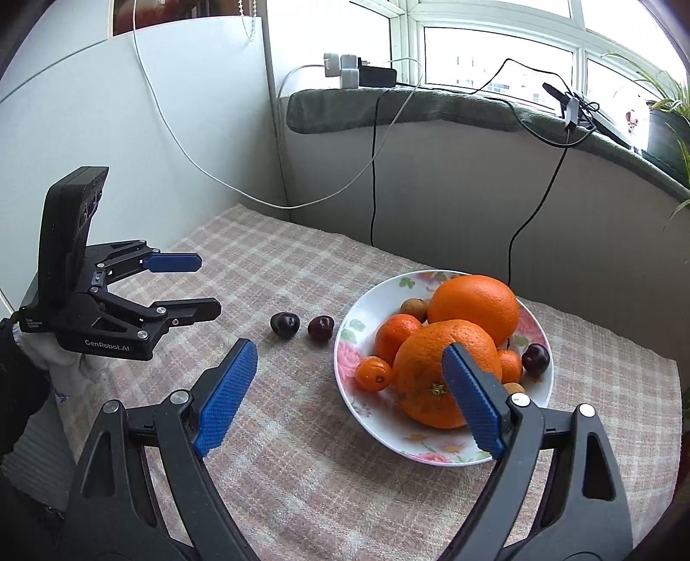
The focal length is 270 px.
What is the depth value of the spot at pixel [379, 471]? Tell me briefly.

It's roughly 14.5cm from the lens.

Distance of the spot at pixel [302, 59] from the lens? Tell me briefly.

Approximately 44.8cm.

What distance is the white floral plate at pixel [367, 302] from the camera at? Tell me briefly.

Estimated at 22.9cm.

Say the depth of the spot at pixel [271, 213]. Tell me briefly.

58.6cm, roughly.

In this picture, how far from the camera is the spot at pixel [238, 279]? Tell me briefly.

31.1cm, roughly.

